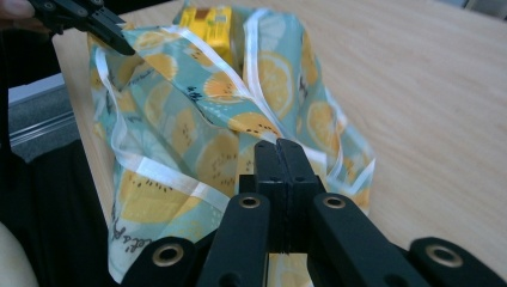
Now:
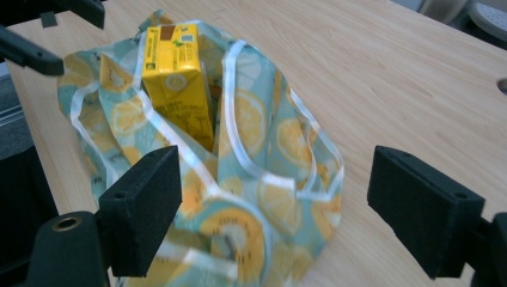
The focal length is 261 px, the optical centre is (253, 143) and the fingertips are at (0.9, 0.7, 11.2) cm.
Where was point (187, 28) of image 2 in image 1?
[221, 9]
